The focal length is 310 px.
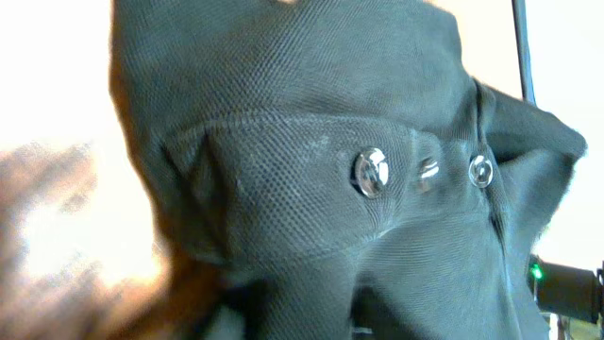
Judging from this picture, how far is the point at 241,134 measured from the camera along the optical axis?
0.262 ft

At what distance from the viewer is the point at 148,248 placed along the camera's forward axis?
0.084 metres

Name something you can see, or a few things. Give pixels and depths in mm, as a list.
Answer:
- black knit fabric (311, 123): 86 mm

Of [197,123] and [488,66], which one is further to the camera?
[488,66]

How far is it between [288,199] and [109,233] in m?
0.046

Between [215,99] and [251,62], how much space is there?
0.047 feet

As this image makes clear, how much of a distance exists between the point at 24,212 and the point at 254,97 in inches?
2.24

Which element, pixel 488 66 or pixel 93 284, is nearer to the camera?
pixel 93 284

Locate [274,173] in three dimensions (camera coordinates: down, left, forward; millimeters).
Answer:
(1, 7, 80)

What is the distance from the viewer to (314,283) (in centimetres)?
7.8

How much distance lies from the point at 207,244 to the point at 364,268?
0.051 metres

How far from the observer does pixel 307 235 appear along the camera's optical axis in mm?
79

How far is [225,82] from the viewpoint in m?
0.082

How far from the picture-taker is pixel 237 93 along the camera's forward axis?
0.268ft

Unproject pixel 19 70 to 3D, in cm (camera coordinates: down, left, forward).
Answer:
(-2.1, 6.0, 6.4)

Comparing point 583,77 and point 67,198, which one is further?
point 583,77

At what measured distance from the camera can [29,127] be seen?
65 mm

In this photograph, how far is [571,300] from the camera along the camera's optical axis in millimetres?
327
